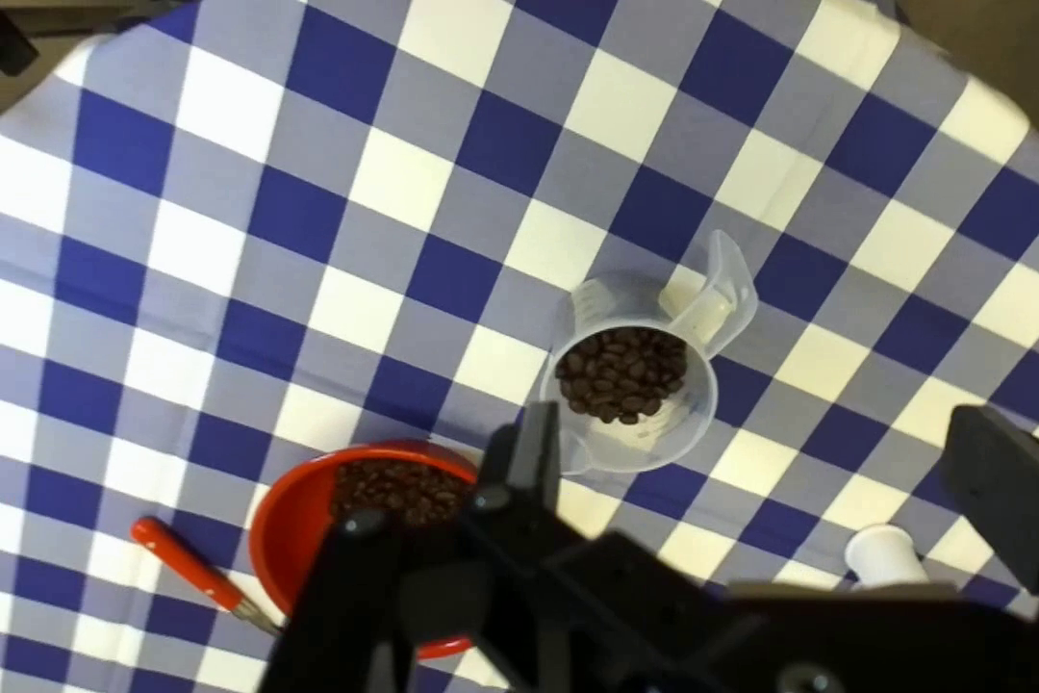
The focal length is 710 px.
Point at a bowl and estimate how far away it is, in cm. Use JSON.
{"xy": [292, 521], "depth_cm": 44.6}
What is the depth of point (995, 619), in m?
0.093
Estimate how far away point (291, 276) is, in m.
0.395
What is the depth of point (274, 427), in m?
0.440
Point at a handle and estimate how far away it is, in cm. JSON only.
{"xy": [151, 532], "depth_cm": 46.5}
